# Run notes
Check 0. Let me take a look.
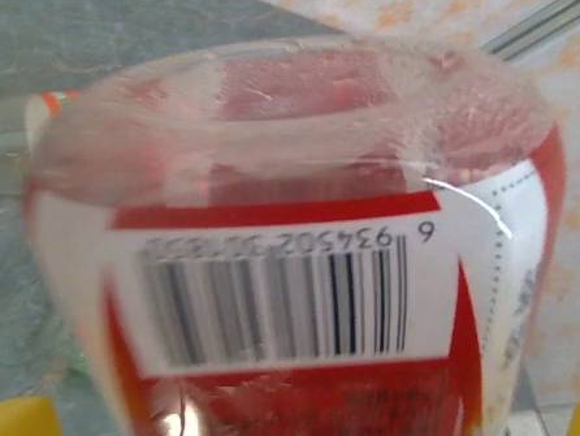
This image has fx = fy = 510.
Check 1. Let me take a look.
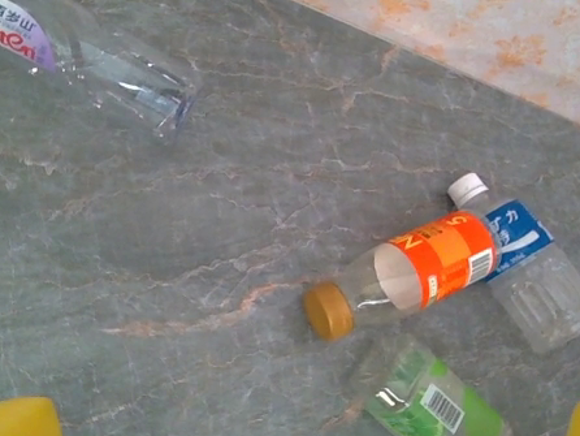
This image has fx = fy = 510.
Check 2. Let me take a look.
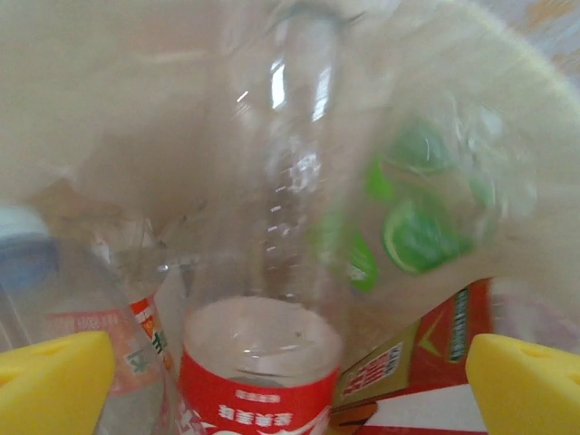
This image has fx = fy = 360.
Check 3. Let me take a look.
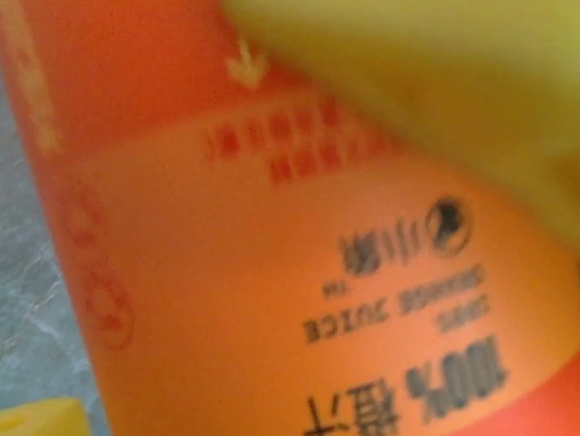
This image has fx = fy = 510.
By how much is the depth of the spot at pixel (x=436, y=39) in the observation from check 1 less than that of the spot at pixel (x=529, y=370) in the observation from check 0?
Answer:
8.0 in
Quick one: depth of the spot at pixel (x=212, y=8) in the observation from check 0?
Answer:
approx. 19.3 in
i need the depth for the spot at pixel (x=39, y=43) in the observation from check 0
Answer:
approx. 14.4 in
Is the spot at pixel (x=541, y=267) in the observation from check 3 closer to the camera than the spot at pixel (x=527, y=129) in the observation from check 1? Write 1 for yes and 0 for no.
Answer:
1
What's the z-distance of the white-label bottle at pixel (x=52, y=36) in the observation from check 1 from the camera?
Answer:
approx. 12.6 in
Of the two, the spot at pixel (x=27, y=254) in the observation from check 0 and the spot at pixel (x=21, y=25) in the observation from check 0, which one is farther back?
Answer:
the spot at pixel (x=21, y=25) in the observation from check 0
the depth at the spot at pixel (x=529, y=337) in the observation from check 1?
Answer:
approx. 16.3 in
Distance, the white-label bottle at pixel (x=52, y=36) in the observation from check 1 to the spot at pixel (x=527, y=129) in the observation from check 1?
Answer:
approx. 17.9 in
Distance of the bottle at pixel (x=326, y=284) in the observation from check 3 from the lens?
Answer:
approx. 1.6 in
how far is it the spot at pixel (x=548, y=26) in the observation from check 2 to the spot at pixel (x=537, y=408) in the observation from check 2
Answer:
approx. 10.0 in
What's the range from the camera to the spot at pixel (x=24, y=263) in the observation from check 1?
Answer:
approx. 12.8 in
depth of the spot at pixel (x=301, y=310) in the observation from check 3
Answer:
approx. 1.6 in
